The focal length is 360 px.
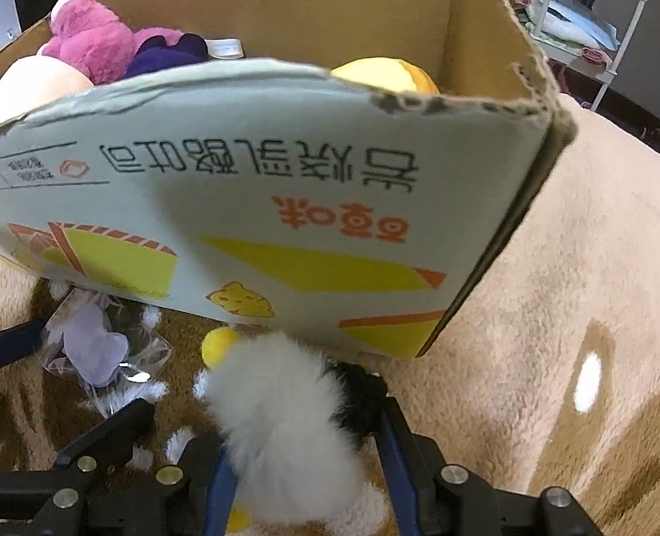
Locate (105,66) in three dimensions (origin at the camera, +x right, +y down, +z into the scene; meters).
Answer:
(-0.111, -0.109, 0.138)

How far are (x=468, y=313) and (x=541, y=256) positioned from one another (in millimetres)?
53

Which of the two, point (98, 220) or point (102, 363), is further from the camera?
point (102, 363)

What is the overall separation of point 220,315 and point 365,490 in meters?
0.09

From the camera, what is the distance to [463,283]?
7.4 cm

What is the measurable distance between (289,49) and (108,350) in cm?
17.3

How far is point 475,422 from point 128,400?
15.0 centimetres

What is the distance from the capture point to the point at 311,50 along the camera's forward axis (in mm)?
163

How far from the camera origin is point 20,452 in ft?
0.40

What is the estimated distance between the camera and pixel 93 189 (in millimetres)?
66

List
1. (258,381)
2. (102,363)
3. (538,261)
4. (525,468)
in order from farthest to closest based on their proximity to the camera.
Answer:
1. (538,261)
2. (102,363)
3. (525,468)
4. (258,381)

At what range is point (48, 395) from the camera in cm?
13.5

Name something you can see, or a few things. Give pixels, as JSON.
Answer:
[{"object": "pink plush", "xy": [92, 39]}]

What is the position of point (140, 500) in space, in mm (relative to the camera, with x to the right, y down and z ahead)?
(-40, 48, 56)

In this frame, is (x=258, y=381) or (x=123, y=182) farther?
(x=258, y=381)

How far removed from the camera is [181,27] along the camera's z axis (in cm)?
15.4

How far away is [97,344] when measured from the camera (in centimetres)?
13.7

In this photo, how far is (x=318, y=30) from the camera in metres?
0.15
